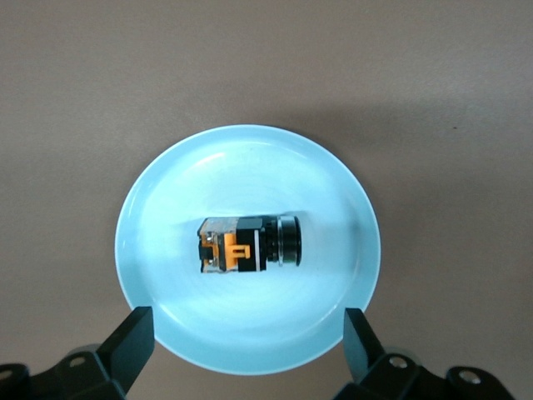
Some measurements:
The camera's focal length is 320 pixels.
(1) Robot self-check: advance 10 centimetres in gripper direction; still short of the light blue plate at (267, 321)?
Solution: No
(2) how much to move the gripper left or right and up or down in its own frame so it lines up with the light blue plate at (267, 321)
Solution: 0.9 centimetres to the right, then 3.8 centimetres down
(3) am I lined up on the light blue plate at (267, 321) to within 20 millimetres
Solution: No
